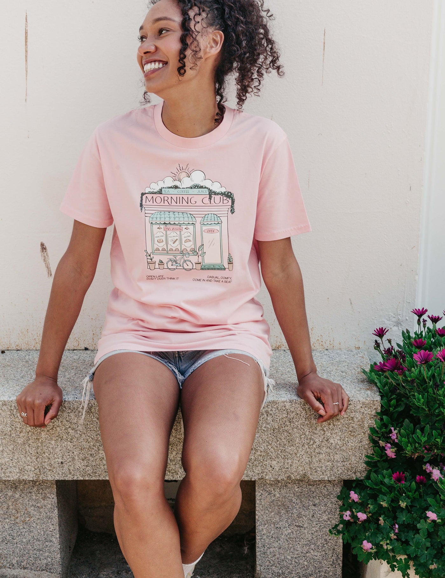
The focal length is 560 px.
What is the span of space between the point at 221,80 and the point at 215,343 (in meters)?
0.92

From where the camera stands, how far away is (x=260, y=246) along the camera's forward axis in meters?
2.00

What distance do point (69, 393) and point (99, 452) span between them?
0.24 metres

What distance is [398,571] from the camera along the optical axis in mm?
1938

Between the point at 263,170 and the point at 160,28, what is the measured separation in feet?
1.82

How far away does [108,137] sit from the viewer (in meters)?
1.89

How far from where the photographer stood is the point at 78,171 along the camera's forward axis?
6.28ft

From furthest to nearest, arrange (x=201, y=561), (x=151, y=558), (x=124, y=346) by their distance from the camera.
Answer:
(x=201, y=561) → (x=124, y=346) → (x=151, y=558)

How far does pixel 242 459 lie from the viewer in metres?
1.56

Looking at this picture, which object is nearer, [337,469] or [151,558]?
[151,558]

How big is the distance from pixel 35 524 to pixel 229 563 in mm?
826

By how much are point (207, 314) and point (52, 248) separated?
39.4 inches

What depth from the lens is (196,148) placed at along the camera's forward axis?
1.86 metres

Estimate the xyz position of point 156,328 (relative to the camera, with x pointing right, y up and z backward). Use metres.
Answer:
(-0.22, -0.13, -1.86)

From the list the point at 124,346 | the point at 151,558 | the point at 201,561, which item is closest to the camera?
the point at 151,558

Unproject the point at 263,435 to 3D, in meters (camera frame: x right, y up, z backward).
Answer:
(0.15, -0.53, -2.01)

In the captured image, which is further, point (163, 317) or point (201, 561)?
point (201, 561)

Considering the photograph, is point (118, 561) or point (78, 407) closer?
point (78, 407)

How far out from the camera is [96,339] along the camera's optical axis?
8.54ft

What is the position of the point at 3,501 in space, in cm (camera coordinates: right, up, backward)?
(-86, -83, -218)

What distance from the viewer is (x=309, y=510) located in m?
2.16

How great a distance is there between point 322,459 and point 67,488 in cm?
113

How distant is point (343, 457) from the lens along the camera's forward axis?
6.68 ft
